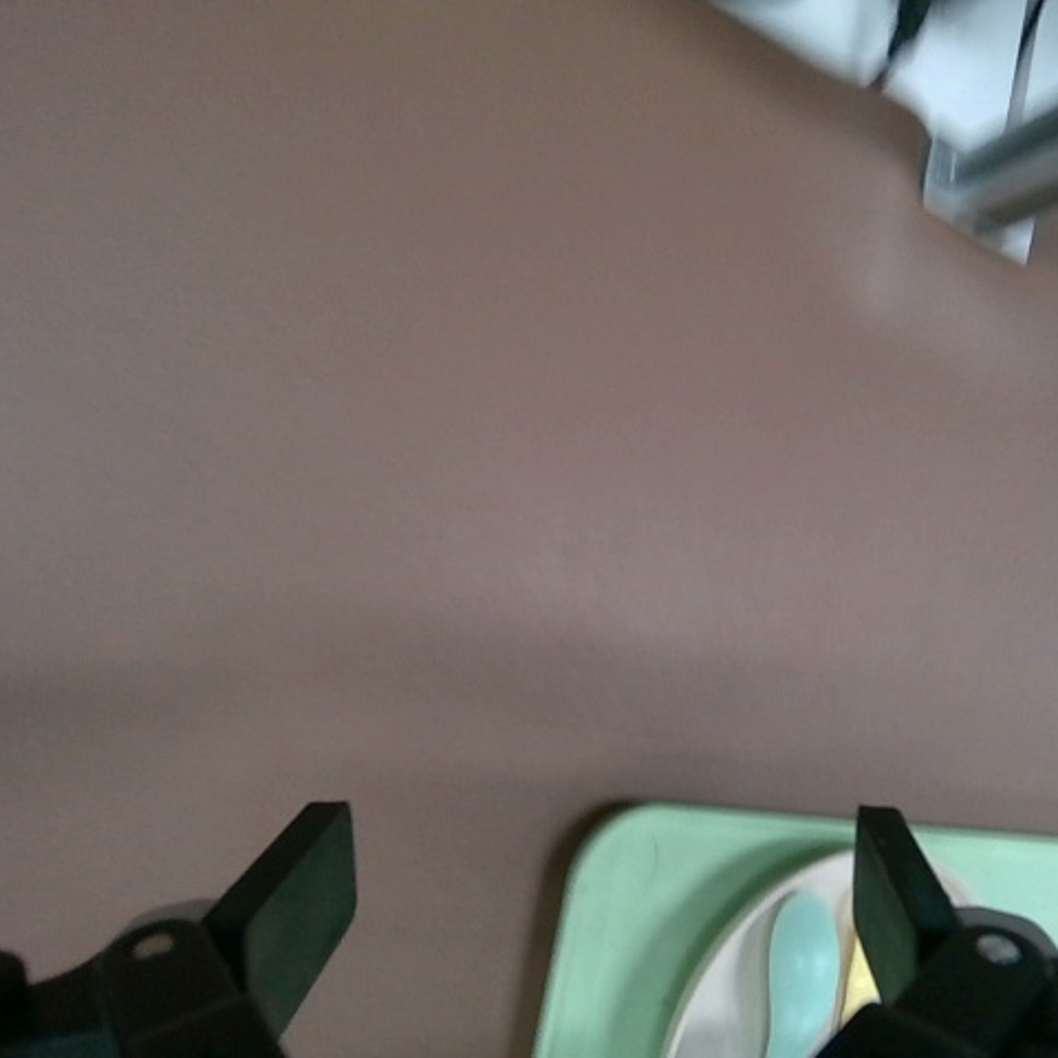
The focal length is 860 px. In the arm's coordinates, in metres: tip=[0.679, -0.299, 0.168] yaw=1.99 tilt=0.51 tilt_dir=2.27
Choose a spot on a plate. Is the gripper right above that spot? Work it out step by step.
Plate: at (721, 1019)
Where the gripper would land: (411, 732)
Error right in the image ≈ 0.131 m
Error up in the image ≈ -0.137 m
Image right, in the arm's axes = (cos(yaw), sin(yaw)) = (cos(1.99), sin(1.99)) = (-0.407, 0.913)
Image up, in the arm's axes = (-sin(yaw), cos(yaw)) = (-0.913, -0.407)
Move = error right × image right + error up × image up = 0.131 × (-0.407, 0.913) + (-0.137) × (-0.913, -0.407) = (0.072, 0.175) m
Goal = tip + move = (0.679, -0.299) + (0.072, 0.175) = (0.751, -0.124) m
Distance to move = √(0.072² + 0.175²) = 0.189 m
Lined up (within 0.02 m)? 0.189 ≥ 0.02, so no
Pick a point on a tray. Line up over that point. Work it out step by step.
Tray: at (666, 871)
Where the gripper would land: (411, 732)
Error right in the image ≈ 0.106 m
Error up in the image ≈ -0.069 m
Image right, in the arm's axes = (cos(yaw), sin(yaw)) = (cos(1.99), sin(1.99)) = (-0.407, 0.913)
Image up, in the arm's axes = (-sin(yaw), cos(yaw)) = (-0.913, -0.407)
Move = error right × image right + error up × image up = 0.106 × (-0.407, 0.913) + (-0.069) × (-0.913, -0.407) = (0.020, 0.125) m
Goal = tip + move = (0.679, -0.299) + (0.020, 0.125) = (0.699, -0.174) m
Distance to move = √(0.020² + 0.125²) = 0.127 m
Already lined up (within 0.02 m)? 0.127 ≥ 0.02, so no
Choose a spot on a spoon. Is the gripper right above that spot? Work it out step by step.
Spoon: at (805, 948)
Where the gripper would land: (411, 732)
Error right in the image ≈ 0.172 m
Error up in the image ≈ -0.114 m
Image right, in the arm's axes = (cos(yaw), sin(yaw)) = (cos(1.99), sin(1.99)) = (-0.407, 0.913)
Image up, in the arm's axes = (-sin(yaw), cos(yaw)) = (-0.913, -0.407)
Move = error right × image right + error up × image up = 0.172 × (-0.407, 0.913) + (-0.114) × (-0.913, -0.407) = (0.034, 0.203) m
Goal = tip + move = (0.679, -0.299) + (0.034, 0.203) = (0.713, -0.096) m
Distance to move = √(0.034² + 0.203²) = 0.206 m
Lined up (within 0.02 m)? 0.206 ≥ 0.02, so no
